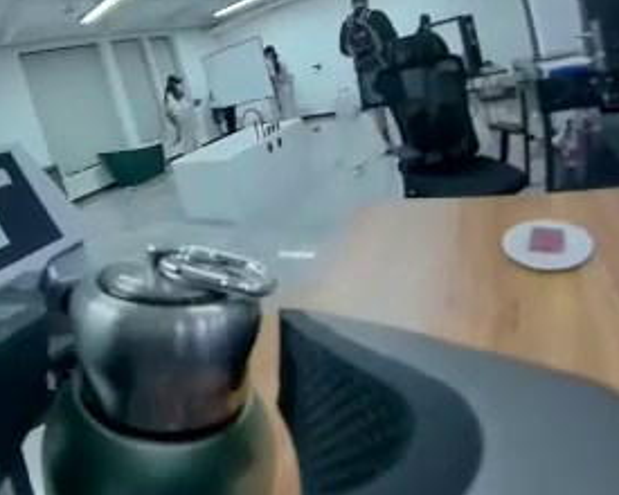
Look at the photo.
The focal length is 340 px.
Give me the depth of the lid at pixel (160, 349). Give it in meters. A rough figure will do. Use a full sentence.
In camera coordinates, the lid at pixel (160, 349) has a depth of 0.07 m.
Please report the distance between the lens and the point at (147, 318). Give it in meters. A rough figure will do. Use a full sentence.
In camera coordinates, the point at (147, 318) has a depth of 0.07 m.
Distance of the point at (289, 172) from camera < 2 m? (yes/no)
no
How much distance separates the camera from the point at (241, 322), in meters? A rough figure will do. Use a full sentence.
Measured from the camera, the point at (241, 322) is 0.09 m away.
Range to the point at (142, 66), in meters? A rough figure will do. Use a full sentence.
The point at (142, 66) lies at roughly 4.26 m from the camera.
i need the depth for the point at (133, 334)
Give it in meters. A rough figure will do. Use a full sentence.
The point at (133, 334) lies at roughly 0.07 m from the camera.
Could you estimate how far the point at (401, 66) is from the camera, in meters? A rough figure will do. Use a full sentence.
The depth of the point at (401, 66) is 1.84 m.
